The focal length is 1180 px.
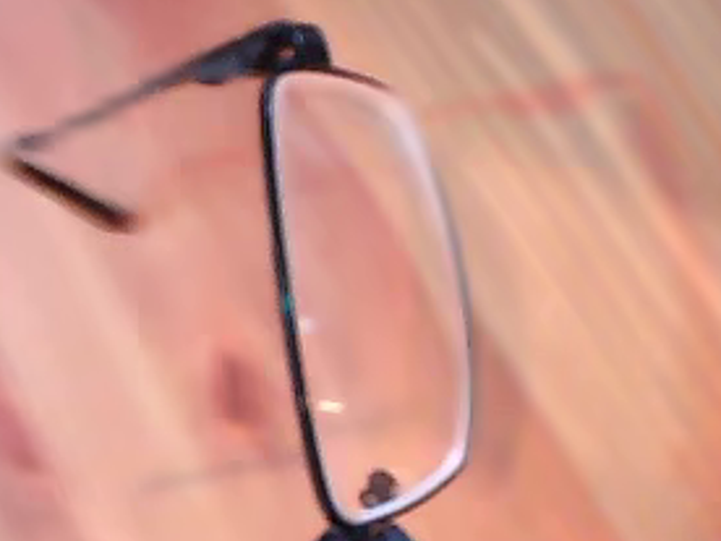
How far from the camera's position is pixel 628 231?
0.175 m

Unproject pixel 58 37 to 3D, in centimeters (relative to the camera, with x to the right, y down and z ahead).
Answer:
(-6.7, -5.1, 26.1)

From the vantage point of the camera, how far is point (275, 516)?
241 mm

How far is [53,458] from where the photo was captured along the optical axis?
29.5cm

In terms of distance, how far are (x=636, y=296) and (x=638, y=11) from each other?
0.041 metres

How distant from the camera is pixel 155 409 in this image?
0.859ft

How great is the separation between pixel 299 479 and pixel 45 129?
0.335 feet

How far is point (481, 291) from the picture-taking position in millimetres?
196

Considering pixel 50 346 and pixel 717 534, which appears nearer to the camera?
pixel 717 534

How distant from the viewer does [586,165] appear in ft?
0.586

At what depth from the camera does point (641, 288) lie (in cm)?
17.6

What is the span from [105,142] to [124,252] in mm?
24

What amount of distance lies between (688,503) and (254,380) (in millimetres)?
94

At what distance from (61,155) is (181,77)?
0.048 metres

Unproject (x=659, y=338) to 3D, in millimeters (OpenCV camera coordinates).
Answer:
(44, 10, 175)

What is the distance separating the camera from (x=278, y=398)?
234 mm

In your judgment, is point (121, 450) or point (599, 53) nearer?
point (599, 53)

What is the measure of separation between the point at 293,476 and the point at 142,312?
5.3 cm

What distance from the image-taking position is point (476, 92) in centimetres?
18.9

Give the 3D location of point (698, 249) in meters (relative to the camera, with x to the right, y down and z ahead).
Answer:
(0.048, -0.003, 0.169)
